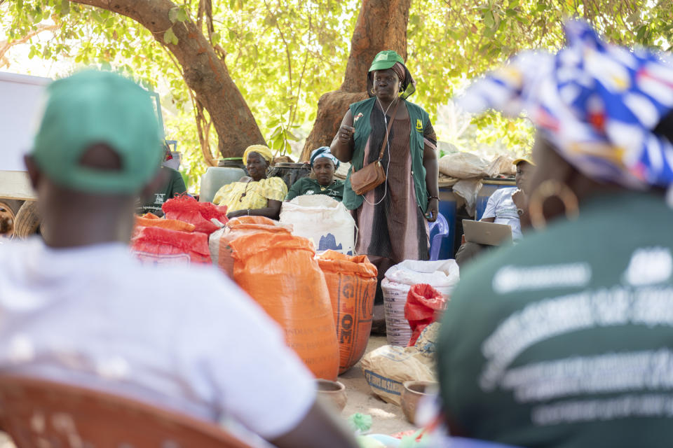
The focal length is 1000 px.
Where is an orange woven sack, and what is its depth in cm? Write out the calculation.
Position in the image: (289, 295)
Edge pixels: (254, 234), (336, 377)
Span in the image = √((336 - 254)² + (377 - 234)²) = 165 px
True span ≈ 77.3 cm
Distance from the camera = focal length × true span / span in the image = 1000 × 77.3 / 165 = 468.5 cm
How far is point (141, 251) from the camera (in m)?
4.61
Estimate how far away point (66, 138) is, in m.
2.63
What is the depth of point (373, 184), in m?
5.97
